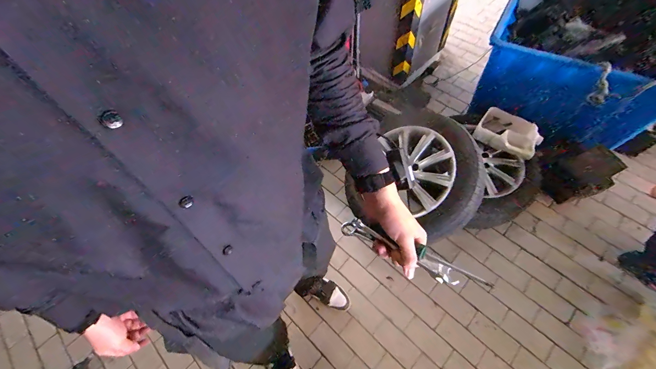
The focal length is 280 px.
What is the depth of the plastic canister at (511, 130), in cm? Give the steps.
Edges: (481, 118), (539, 144)
Actual size ≈ 33.4 cm
Size in pixels = √((539 − 481)² + (144 − 118)²) = 64 px
Distance from the camera = focal length × actual size ÷ size in pixels = 280 × 33.4 ÷ 64 = 146.1 cm
